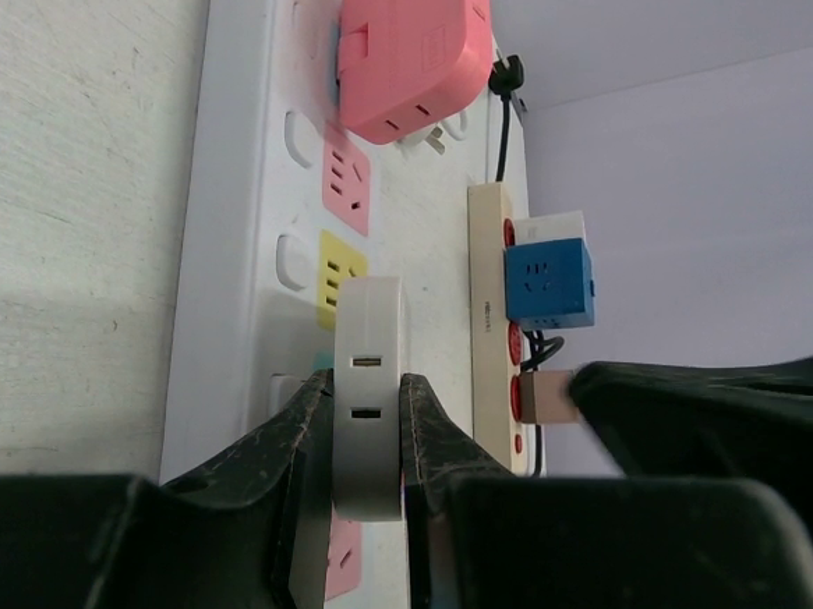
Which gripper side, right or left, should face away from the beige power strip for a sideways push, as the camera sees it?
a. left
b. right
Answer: a.
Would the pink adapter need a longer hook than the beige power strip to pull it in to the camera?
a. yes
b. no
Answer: b.
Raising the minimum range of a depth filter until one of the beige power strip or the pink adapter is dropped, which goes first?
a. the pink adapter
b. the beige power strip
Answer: a.
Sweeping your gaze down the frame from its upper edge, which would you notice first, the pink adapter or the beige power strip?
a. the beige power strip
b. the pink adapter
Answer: b.
